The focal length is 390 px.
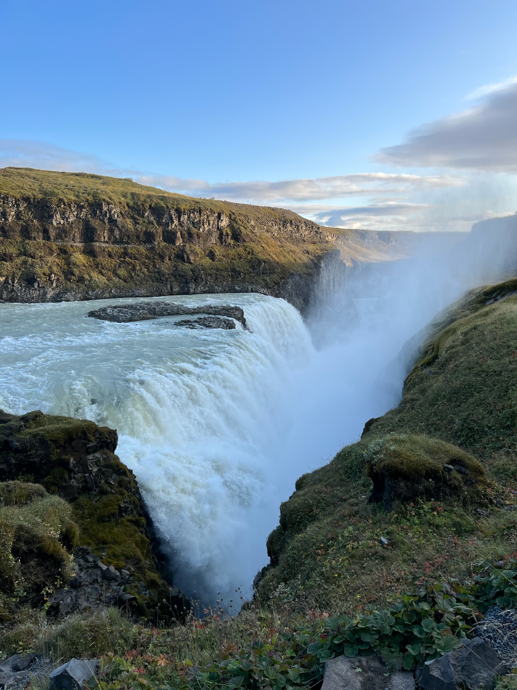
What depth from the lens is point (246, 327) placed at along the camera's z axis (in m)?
46.0

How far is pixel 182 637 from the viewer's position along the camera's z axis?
5348 millimetres

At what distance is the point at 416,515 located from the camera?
29.9 feet

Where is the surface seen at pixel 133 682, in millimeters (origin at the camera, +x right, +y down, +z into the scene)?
(-1289, 3482, 3990)

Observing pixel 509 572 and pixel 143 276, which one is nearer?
pixel 509 572

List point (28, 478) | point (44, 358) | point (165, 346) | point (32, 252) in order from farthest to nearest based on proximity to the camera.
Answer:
1. point (32, 252)
2. point (165, 346)
3. point (44, 358)
4. point (28, 478)

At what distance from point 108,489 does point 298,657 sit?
1137cm

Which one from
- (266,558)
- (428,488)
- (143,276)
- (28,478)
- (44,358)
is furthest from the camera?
(143,276)

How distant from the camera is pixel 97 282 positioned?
224 ft

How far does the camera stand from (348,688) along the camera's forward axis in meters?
3.37

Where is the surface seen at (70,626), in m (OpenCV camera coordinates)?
(-2.55, 3.83, 5.25)

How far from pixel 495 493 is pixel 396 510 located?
2296 mm

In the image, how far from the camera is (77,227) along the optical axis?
73.1 m

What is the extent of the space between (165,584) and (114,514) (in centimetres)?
280

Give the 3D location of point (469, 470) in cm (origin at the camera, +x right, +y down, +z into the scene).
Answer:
(531, 316, 970)

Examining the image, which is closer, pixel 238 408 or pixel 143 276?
pixel 238 408

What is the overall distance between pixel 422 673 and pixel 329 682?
0.82m

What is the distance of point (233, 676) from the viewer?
3.78 meters

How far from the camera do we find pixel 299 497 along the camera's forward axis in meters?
13.9

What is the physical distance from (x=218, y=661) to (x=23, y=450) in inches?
443

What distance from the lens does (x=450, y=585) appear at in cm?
441

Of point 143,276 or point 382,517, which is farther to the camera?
point 143,276

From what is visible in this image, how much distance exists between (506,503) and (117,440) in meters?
13.4
